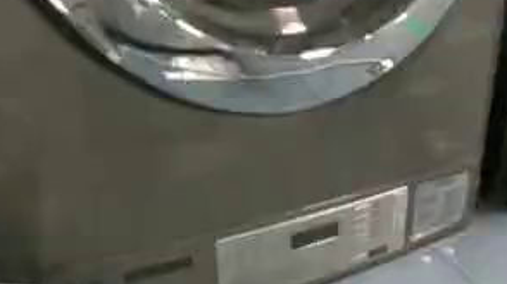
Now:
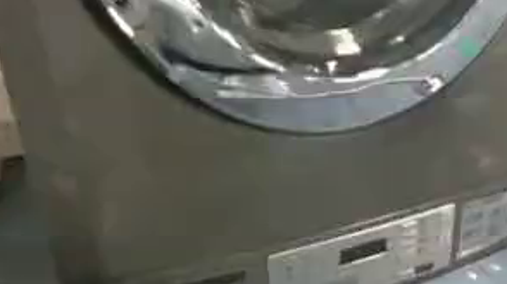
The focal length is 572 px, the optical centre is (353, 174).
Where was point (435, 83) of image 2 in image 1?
[387, 64]
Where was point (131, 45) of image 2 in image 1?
[65, 23]
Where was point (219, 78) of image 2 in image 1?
[166, 59]
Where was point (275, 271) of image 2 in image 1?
[223, 256]
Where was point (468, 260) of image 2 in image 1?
[421, 243]
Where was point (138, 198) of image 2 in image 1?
[77, 184]
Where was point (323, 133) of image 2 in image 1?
[272, 115]
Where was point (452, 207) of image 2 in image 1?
[405, 190]
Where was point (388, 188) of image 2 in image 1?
[340, 172]
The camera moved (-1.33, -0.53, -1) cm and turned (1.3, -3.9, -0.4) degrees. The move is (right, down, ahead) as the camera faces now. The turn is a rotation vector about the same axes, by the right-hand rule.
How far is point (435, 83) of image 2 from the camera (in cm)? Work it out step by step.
Same point in image 1: (387, 64)
Lens distortion: small
Without the rotation = (387, 64) rotated by (-1.3, 3.9, 0.4) degrees = (427, 77)
Parallax in x = 427 − 435 = -8 px, too small to triangulate
Depth ≈ 69.3 cm
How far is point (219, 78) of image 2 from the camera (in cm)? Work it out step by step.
Same point in image 1: (166, 59)
Lens distortion: small
Without the rotation = (166, 59) rotated by (-1.3, 3.9, 0.4) degrees = (210, 73)
Parallax in x = 210 − 219 = -9 px, too small to triangulate
Depth ≈ 57.0 cm
